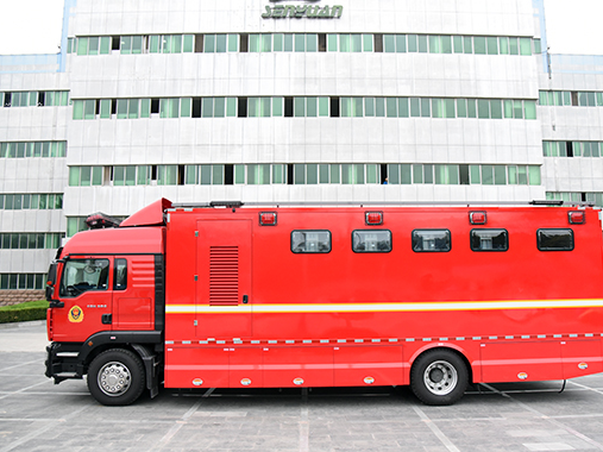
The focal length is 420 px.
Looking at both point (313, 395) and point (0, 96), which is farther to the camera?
point (0, 96)

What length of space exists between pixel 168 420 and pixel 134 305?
237 cm

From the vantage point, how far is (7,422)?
26.1ft

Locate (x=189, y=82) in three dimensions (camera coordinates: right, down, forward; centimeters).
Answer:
(-746, -958, 2839)

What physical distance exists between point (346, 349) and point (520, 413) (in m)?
3.57

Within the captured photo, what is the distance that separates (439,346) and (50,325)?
8.06m

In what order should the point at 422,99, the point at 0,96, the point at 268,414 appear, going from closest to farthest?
1. the point at 268,414
2. the point at 422,99
3. the point at 0,96

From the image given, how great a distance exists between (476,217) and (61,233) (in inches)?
1433

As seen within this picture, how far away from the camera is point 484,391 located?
9653 mm

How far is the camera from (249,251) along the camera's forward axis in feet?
28.3

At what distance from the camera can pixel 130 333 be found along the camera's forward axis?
867 centimetres

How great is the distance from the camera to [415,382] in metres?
8.44

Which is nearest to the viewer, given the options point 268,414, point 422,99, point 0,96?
point 268,414

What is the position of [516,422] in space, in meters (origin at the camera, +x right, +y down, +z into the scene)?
(3.91, 3.58, 7.55)

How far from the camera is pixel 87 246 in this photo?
913 cm

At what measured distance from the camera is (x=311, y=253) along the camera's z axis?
8607 mm

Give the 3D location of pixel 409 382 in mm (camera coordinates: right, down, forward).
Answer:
(2194, 3168, 8474)

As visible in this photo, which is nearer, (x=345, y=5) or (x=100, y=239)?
(x=100, y=239)

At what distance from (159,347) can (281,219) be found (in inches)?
142

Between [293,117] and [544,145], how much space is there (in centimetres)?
2254

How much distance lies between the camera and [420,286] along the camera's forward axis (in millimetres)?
8562

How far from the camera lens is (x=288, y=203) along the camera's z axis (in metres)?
9.37

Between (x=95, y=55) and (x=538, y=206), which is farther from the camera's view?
(x=95, y=55)
